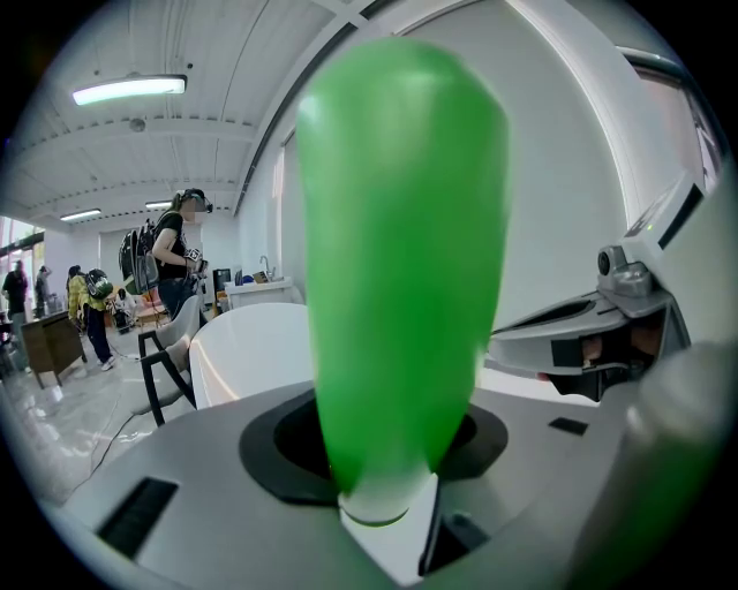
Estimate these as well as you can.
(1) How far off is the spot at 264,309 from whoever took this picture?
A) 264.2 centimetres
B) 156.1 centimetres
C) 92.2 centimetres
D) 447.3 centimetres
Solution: C) 92.2 centimetres
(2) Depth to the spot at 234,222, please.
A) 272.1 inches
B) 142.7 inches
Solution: B) 142.7 inches
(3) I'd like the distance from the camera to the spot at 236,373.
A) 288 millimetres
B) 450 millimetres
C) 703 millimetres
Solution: B) 450 millimetres
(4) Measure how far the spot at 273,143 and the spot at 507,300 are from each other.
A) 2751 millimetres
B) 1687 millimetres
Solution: A) 2751 millimetres
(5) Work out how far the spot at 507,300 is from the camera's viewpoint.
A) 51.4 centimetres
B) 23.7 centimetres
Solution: A) 51.4 centimetres
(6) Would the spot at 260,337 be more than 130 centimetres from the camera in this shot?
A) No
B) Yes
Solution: A) No
